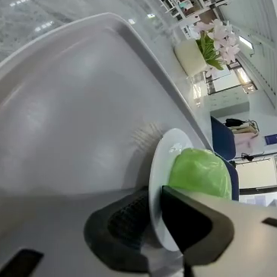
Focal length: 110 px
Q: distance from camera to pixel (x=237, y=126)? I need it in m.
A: 2.352 meters
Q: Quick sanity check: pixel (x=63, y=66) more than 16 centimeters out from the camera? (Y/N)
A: N
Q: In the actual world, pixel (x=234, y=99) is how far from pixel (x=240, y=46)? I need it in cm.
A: 259.1 centimeters
